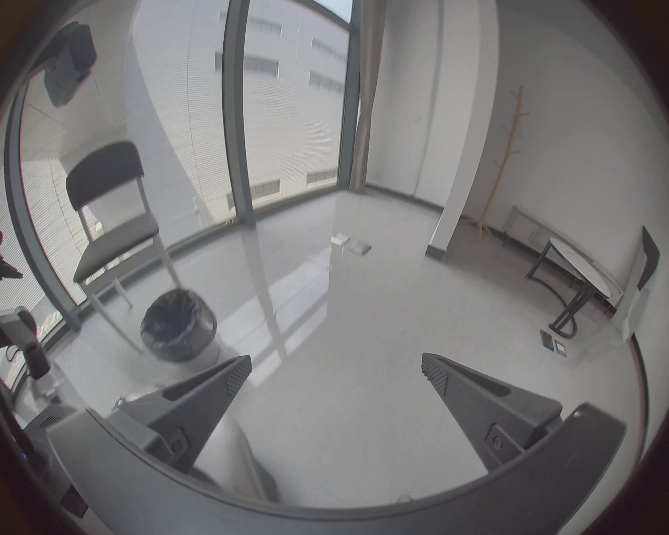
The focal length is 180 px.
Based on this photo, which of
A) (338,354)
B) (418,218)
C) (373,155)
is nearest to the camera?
(338,354)

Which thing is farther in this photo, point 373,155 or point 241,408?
point 373,155

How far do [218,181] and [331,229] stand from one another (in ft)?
3.170

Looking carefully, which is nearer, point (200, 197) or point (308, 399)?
point (308, 399)

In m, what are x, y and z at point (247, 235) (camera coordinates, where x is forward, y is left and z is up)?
(1.279, 0.658, 0.244)

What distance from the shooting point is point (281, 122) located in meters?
1.293

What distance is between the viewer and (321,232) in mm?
1379

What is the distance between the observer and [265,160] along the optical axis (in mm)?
1377

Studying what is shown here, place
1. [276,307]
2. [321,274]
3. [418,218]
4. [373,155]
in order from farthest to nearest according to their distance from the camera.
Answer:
[373,155] → [418,218] → [321,274] → [276,307]

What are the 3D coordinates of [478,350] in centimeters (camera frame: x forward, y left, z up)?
(66.1, -67.9, -38.9)

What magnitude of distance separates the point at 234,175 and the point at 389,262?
1.281m

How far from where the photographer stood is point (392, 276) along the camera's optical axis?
1.037 meters

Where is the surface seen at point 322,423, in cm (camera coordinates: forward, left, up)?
(45.9, 3.5, -49.1)

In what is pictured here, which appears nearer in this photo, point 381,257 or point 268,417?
point 268,417

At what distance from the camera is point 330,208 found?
1.780m

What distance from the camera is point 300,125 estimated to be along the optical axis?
146.0 cm

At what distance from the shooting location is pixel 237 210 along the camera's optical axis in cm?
136.2

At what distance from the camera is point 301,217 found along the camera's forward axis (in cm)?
157.1

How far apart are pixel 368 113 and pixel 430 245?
5.765ft

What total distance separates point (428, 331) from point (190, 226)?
1.658 meters

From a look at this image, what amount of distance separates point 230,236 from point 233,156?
1.920 ft

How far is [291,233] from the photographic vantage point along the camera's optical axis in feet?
4.417

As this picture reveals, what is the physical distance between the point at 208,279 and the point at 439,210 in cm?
250.1
